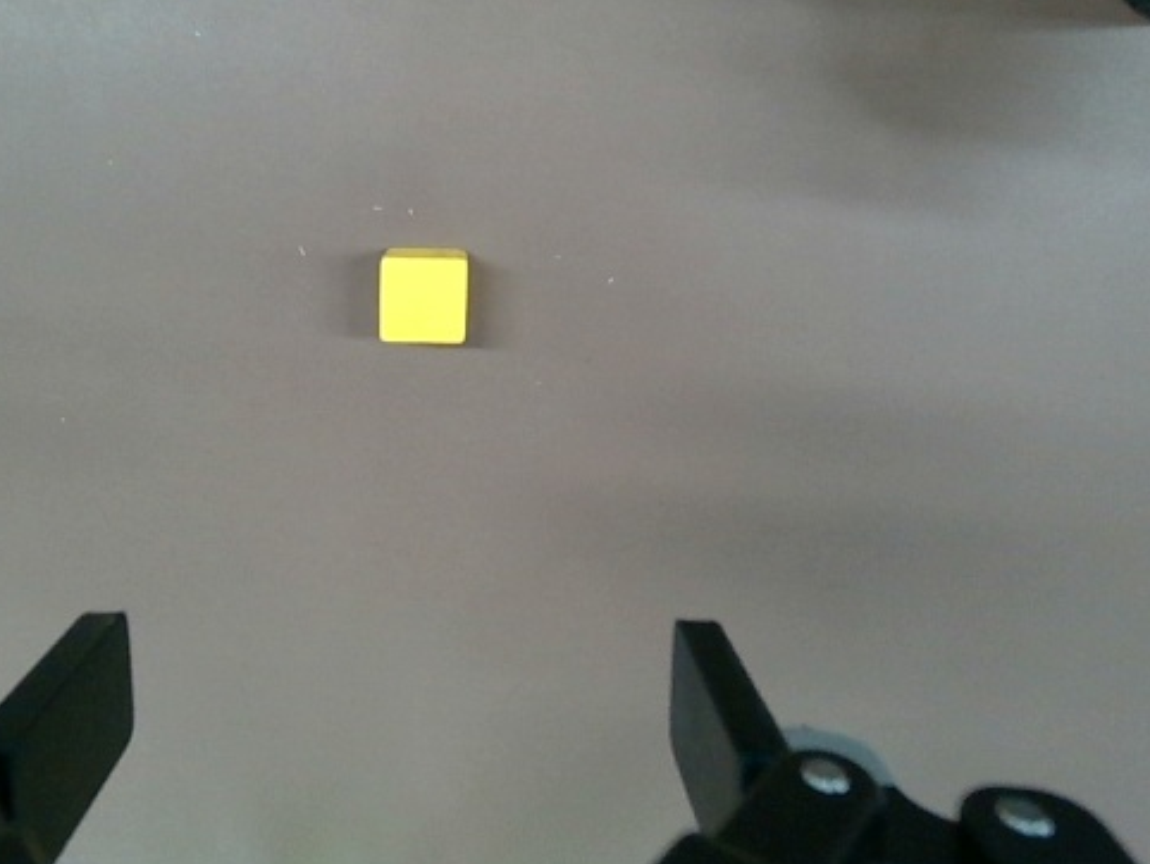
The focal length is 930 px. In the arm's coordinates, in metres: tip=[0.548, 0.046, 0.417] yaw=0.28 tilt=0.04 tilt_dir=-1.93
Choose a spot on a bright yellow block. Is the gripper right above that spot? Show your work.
Bright yellow block: pixel (425, 280)
Going straight down, the gripper lands at: (460, 316)
Gap right in the picture ≈ -0.020 m
Gap up in the picture ≈ 0.021 m
Picture right, in the arm's axes = (cos(yaw), sin(yaw)) = (cos(0.28), sin(0.28)) = (0.961, 0.276)
Picture up, in the arm's axes = (-sin(yaw), cos(yaw)) = (-0.276, 0.961)
Move = gap right × picture right + gap up × picture up = -0.020 × (0.961, 0.276) + 0.021 × (-0.276, 0.961) = (-0.025, 0.015) m
New position = tip + move = (0.548, 0.046) + (-0.025, 0.015) = (0.523, 0.061) m
Length of the move = √((-0.025)² + 0.015²) = 0.029 m
Lined up (within 0.02 m)? 0.029 ≥ 0.02, so no
